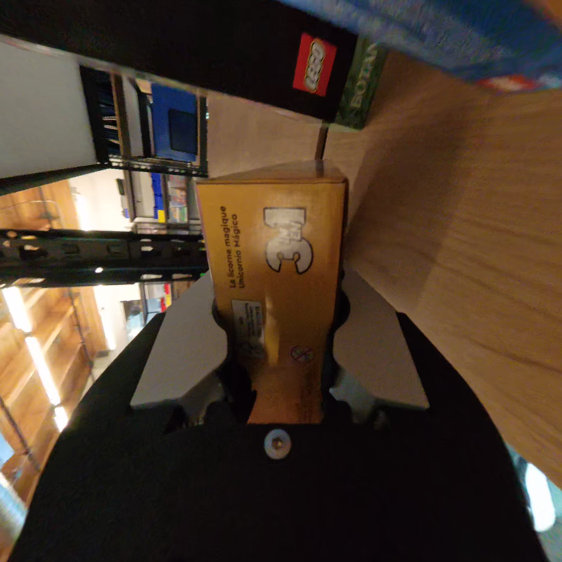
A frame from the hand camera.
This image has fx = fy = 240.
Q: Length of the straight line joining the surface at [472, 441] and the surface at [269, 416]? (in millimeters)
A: 80 mm.
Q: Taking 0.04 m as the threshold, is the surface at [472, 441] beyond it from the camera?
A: Yes.
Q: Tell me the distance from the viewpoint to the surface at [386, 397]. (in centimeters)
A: 6.2 cm.
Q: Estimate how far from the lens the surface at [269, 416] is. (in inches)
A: 4.4 in.
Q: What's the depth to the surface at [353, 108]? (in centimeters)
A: 20.2 cm.
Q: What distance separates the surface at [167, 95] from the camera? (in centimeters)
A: 169.8 cm.
